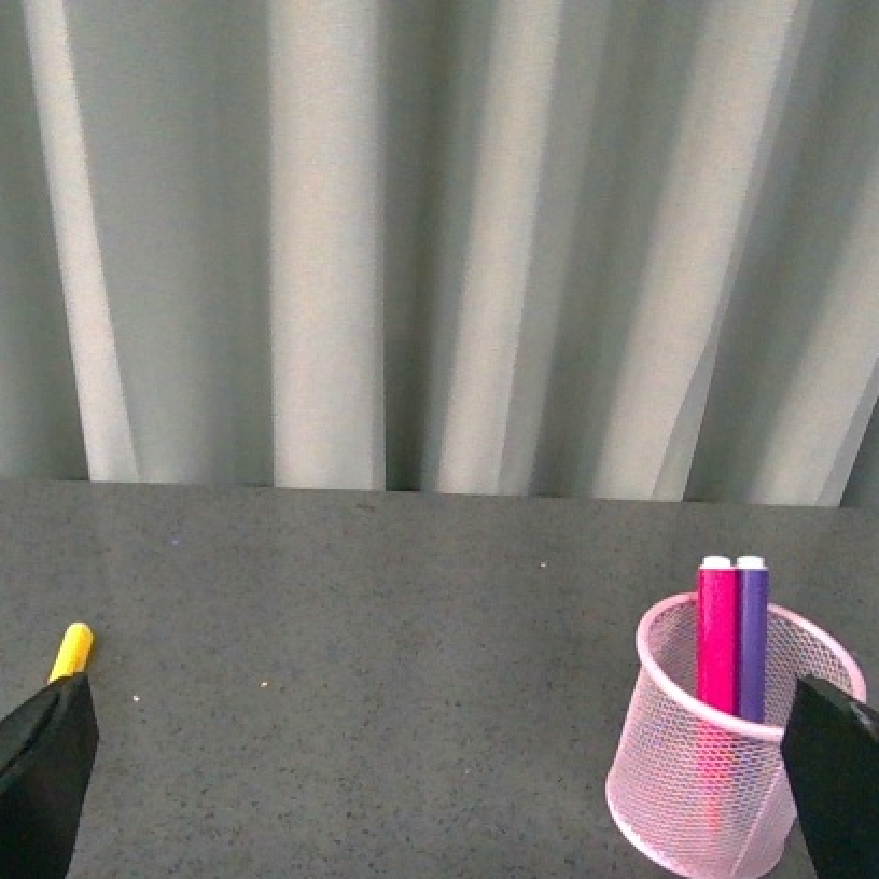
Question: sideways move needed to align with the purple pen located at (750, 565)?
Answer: 160 millimeters right

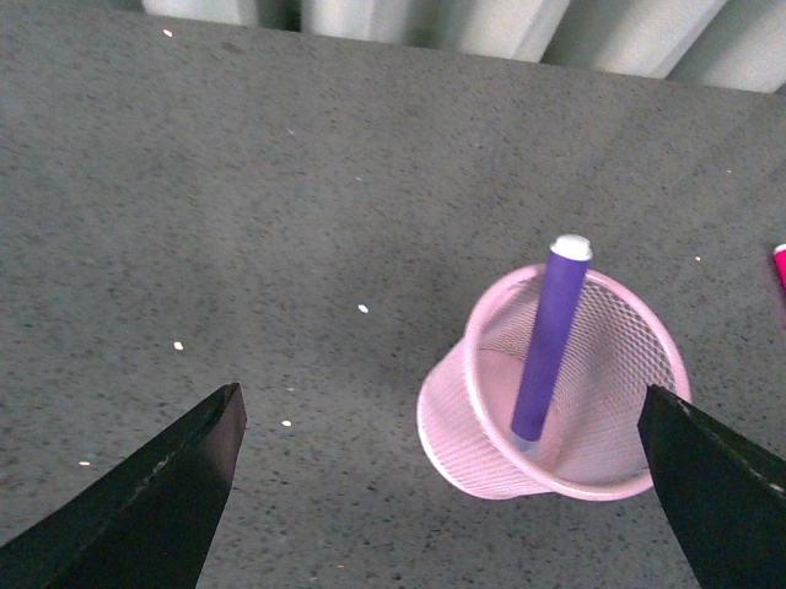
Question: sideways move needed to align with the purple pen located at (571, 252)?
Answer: 54 millimeters right

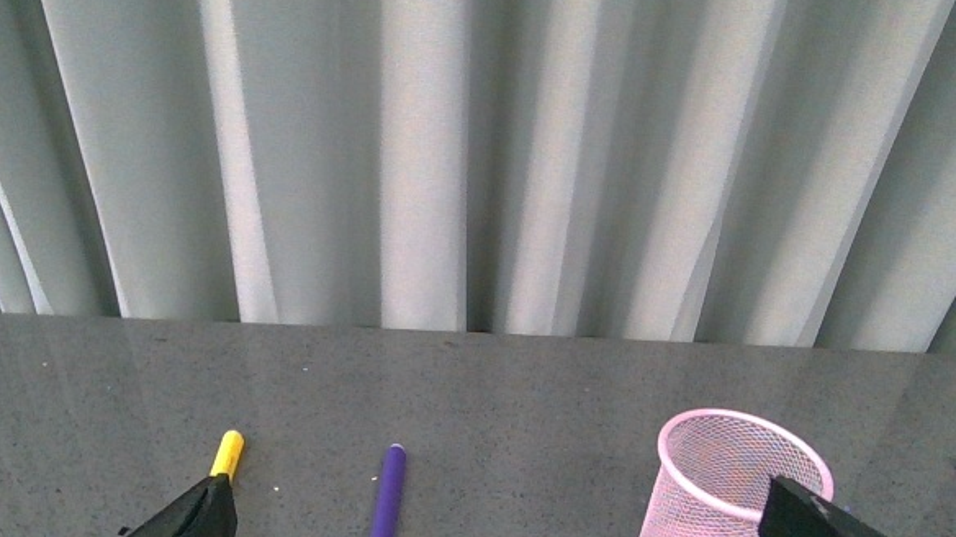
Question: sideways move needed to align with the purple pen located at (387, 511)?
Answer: 38 millimeters left

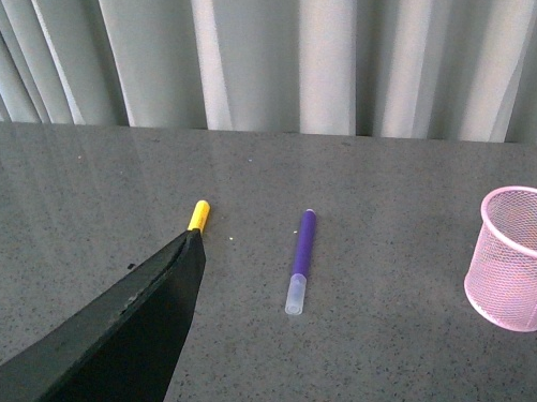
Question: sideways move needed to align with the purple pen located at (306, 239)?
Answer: 37 millimeters left

